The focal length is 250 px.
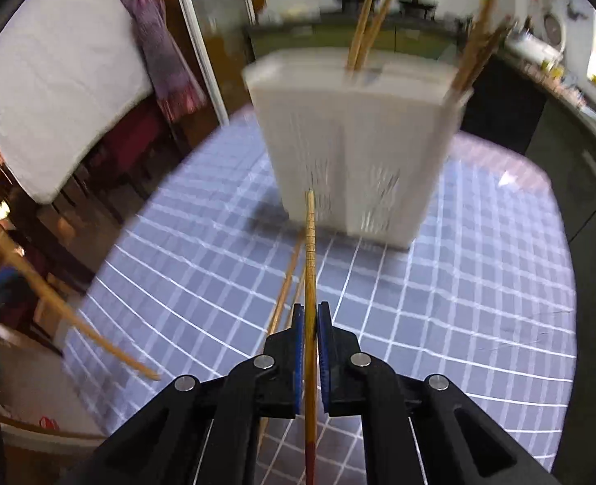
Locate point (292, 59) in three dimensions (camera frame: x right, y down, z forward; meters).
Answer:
(-0.006, -0.148, 0.165)

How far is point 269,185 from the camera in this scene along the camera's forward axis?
30.6 cm

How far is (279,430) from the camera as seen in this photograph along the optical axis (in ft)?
0.507

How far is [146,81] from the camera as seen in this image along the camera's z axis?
0.855 meters

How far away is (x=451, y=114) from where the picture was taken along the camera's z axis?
10.7 centimetres

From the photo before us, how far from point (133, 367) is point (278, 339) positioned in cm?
20.9

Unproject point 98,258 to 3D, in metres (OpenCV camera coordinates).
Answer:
(-1.358, 0.092, 1.310)

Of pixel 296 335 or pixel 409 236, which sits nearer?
pixel 296 335

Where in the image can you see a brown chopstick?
(310, 268)

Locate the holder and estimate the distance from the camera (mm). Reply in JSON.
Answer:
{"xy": [358, 145], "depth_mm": 154}

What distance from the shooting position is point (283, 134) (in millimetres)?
170

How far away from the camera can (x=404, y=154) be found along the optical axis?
0.472 ft

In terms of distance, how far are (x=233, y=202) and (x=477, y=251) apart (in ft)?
0.933

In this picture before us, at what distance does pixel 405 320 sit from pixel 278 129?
0.590 ft

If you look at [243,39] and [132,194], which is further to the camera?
[132,194]

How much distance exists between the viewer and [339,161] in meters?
0.173

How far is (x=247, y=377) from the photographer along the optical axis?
0.231 ft

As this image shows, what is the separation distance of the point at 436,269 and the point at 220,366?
0.701ft
